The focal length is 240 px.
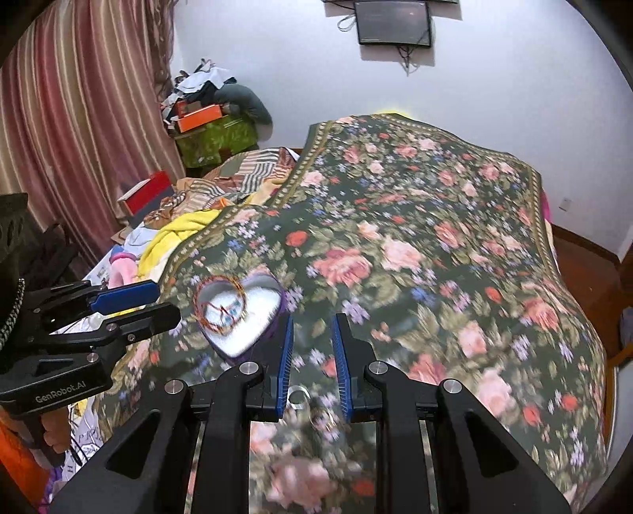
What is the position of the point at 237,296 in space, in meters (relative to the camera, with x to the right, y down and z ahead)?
(-0.078, 0.038, 0.259)

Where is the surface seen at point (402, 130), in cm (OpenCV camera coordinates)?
(29.0, -40.5, 63.5)

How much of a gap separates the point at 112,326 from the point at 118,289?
4.9 centimetres

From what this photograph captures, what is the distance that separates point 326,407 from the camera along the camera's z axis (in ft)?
0.625

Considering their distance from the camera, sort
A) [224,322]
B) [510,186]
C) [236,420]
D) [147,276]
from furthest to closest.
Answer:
[510,186] > [147,276] > [224,322] > [236,420]

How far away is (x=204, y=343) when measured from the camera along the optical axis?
0.806ft

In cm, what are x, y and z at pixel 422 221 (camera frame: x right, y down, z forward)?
(18.5, -6.6, 36.5)

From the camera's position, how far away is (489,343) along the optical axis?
0.616ft

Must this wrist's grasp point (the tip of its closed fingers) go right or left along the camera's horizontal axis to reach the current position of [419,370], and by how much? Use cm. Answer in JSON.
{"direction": "right", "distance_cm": 10.5}

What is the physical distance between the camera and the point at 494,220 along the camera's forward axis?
1.514ft

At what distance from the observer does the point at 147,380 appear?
0.210 m

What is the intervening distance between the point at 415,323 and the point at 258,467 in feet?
0.662

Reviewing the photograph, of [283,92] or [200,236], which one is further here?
[283,92]

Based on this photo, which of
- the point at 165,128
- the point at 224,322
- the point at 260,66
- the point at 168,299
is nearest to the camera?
the point at 224,322

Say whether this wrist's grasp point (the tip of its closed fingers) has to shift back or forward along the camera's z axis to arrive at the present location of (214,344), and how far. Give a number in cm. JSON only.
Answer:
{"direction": "forward", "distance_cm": 8.1}

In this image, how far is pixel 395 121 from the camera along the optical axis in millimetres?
648

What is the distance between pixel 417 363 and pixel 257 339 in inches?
6.05

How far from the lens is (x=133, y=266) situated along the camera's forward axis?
1.833ft

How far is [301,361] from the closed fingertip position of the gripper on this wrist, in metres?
0.119

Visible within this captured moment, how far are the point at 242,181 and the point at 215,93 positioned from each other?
81.5 cm

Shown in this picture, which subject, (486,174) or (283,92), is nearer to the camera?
(486,174)

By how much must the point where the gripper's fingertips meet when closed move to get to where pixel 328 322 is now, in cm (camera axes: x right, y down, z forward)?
(1.9, 2.5, 11.3)

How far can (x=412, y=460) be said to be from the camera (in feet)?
0.130

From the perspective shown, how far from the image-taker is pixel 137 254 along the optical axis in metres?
0.646

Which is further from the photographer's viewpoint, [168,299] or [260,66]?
[260,66]

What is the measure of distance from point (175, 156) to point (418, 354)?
189.2 centimetres

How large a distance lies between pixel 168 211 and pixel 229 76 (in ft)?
3.858
